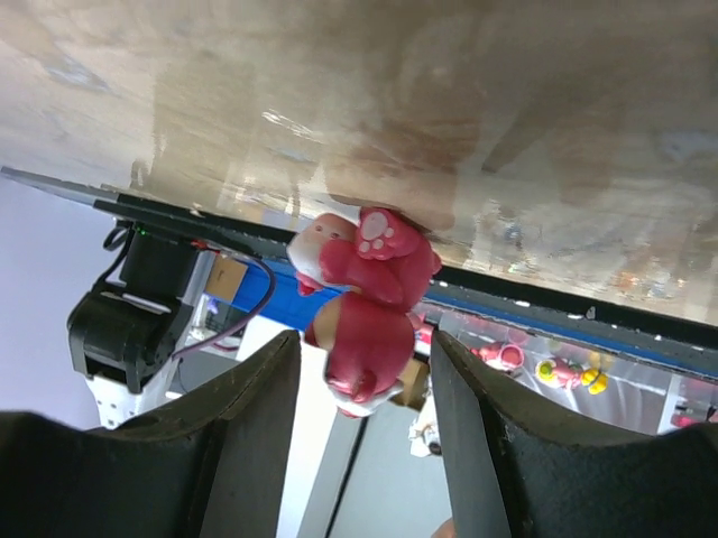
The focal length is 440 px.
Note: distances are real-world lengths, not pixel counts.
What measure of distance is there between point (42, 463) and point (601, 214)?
8.3 cm

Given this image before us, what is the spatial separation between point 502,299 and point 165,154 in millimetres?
163

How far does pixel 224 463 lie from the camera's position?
7.3 centimetres

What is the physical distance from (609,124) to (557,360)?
601 mm

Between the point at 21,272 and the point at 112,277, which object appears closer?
the point at 112,277

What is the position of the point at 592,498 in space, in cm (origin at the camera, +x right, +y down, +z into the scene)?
(2.5, 2.5, 4.9)

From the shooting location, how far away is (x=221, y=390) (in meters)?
0.086

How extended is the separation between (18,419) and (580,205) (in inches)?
3.10

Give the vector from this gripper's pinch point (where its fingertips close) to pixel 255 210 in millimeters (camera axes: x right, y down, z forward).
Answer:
(-51, -49, 56)

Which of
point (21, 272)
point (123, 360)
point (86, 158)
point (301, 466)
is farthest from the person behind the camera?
point (301, 466)

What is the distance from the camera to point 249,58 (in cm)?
5.9

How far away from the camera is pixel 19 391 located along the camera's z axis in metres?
0.617

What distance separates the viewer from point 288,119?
0.077 meters

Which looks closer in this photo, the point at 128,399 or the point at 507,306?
the point at 507,306

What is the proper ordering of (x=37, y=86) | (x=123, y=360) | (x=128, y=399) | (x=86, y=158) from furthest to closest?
(x=128, y=399)
(x=123, y=360)
(x=86, y=158)
(x=37, y=86)

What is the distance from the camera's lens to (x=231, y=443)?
0.076 metres

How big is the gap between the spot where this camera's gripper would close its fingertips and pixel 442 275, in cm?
9.2

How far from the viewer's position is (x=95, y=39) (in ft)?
0.224

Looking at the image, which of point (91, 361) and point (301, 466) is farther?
point (301, 466)

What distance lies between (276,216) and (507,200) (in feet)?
0.460

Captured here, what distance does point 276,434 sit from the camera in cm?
11.1

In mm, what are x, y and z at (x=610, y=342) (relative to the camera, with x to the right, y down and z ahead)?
(126, 34, 227)

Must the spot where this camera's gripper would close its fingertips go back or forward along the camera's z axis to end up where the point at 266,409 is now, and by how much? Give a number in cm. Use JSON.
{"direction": "back", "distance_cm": 4.8}

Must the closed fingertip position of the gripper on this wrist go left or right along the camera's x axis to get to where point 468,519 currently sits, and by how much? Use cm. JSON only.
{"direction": "right", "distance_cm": 2.3}

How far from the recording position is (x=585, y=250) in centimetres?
10.2

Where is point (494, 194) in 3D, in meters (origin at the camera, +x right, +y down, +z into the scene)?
(0.024, -0.015, 0.083)

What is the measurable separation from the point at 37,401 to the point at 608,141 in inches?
31.65
